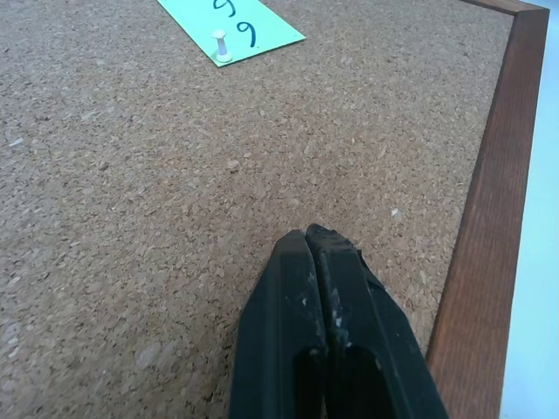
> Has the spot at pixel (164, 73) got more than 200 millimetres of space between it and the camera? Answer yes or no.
No
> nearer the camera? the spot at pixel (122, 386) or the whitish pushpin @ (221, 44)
The spot at pixel (122, 386)
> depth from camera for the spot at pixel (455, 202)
Roughly 119 millimetres
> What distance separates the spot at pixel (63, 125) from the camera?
Roughly 127 millimetres
